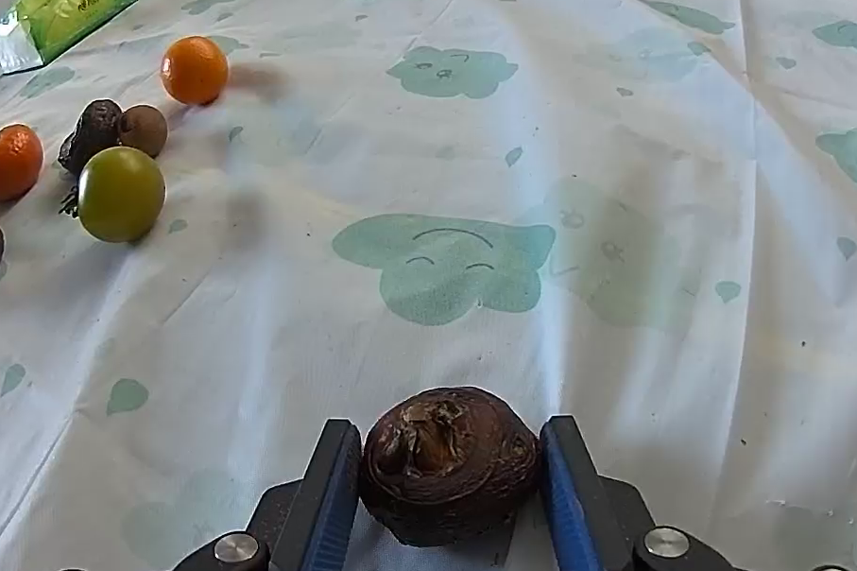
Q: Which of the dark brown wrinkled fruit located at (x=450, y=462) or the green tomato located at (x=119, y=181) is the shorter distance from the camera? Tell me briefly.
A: The nearer one is the dark brown wrinkled fruit.
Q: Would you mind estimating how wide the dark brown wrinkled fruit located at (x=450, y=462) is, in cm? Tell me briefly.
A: Something like 3.6 cm.
